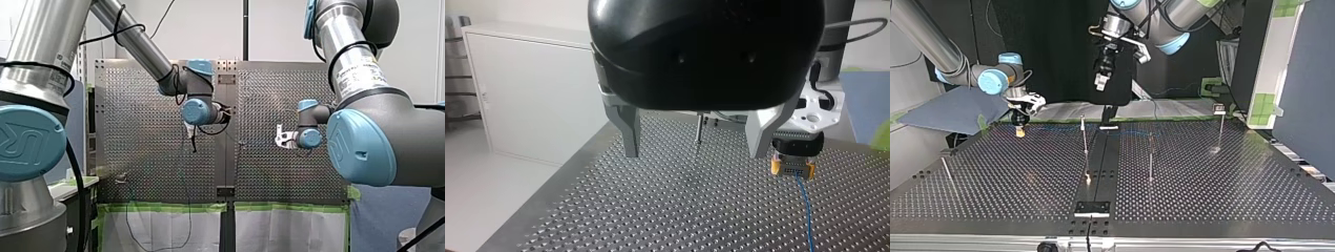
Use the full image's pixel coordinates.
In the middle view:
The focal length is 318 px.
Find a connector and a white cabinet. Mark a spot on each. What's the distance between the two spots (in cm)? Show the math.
Connector: pixel (793, 167), depth ~ 51.0 cm
White cabinet: pixel (534, 99), depth ~ 163.7 cm
Gap across the image ~ 92.3 cm
Depth gap = 163.7 - 51.0 = 112.7 cm
Straight-line distance = sqrt(gap across the image**2 + depth gap**2) = sqrt(92.3**2 + 112.7**2) = 145.7 cm
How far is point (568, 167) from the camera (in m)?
0.661
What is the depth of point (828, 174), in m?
0.717
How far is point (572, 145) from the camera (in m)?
1.720
